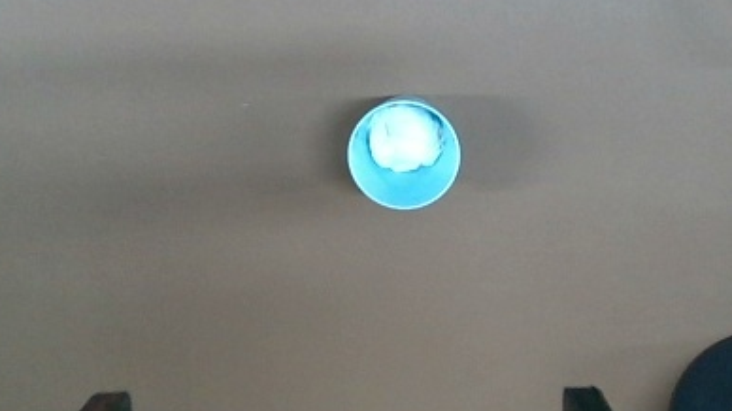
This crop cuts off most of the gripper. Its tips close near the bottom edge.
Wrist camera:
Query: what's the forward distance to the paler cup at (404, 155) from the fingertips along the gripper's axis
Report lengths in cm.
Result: About 39.5 cm.
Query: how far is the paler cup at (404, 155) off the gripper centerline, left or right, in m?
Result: 0.019 m right to line up with the paler cup at (404, 155).
